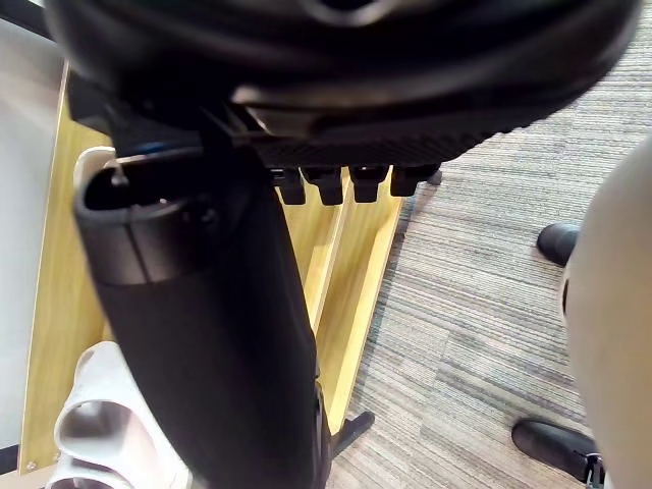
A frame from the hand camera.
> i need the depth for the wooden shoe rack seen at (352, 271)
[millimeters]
Roughly 578 mm.
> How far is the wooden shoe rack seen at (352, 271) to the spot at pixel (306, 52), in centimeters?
Around 54.3 cm, point to point.
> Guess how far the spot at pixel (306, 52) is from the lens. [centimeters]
Roughly 4.0 cm from the viewpoint.
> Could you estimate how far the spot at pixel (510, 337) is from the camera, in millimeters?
The depth is 523 mm.
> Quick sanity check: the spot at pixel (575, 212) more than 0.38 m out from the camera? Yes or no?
yes
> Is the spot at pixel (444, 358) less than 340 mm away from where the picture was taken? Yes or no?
no
